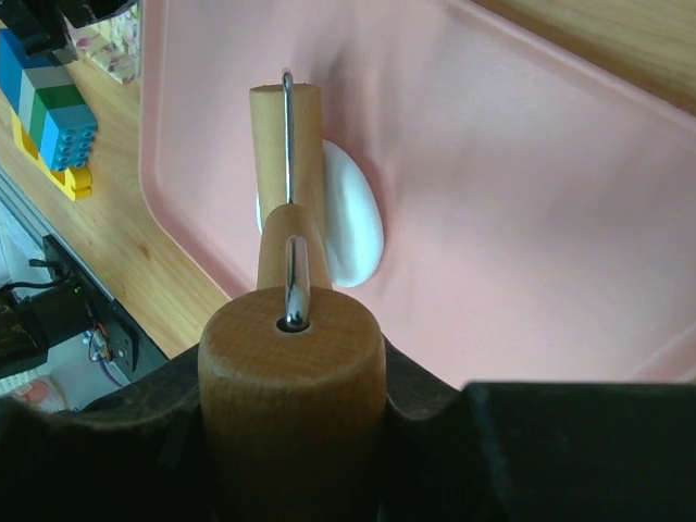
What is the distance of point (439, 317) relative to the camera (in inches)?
8.83

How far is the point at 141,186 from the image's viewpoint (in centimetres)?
33.7

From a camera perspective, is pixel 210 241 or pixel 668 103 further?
pixel 210 241

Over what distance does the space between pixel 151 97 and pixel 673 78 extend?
0.278 m

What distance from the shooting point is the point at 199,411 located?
0.239 feet

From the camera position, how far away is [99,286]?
1.694ft

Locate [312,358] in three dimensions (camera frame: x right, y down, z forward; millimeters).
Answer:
(-6, 15, 73)

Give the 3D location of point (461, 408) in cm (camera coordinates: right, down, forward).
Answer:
(0.9, 1.2, 3.8)

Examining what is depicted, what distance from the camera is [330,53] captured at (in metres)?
0.206

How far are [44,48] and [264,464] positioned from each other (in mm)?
183

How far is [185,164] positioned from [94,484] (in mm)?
295

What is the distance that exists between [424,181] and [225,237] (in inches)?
6.40

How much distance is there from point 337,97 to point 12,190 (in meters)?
0.590

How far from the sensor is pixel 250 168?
26.9 cm

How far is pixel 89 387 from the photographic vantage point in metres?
0.713

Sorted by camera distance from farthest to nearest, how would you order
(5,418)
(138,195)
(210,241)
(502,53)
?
1. (138,195)
2. (210,241)
3. (502,53)
4. (5,418)

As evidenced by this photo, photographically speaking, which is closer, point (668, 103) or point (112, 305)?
point (668, 103)

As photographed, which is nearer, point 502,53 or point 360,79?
point 502,53

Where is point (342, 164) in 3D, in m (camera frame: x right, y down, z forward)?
(-0.003, -0.045, 0.216)

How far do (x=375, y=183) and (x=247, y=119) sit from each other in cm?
8.9

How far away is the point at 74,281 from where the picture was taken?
52.2 cm

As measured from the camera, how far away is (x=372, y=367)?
2.94 inches

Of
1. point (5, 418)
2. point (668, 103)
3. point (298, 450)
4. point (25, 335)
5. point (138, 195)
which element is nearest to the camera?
point (5, 418)
